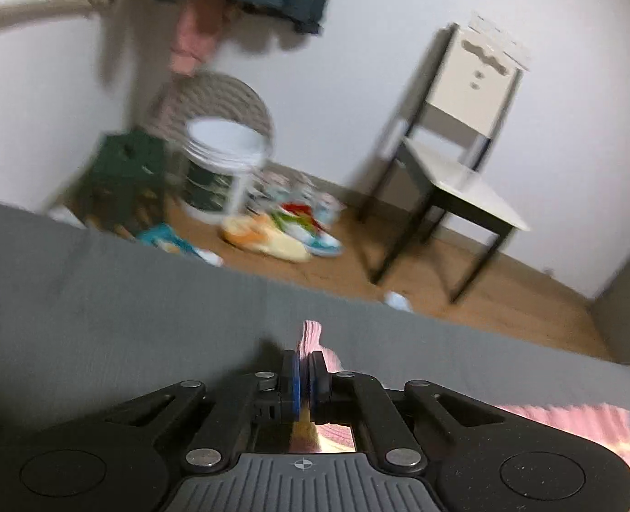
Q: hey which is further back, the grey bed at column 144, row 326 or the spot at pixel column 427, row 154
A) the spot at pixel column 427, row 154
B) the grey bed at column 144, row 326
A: A) the spot at pixel column 427, row 154
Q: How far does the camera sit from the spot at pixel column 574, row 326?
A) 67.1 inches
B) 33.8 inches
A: A) 67.1 inches
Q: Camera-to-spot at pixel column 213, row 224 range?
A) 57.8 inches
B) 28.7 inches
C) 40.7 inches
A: C) 40.7 inches
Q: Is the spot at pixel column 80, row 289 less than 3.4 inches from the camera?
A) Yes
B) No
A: B) No
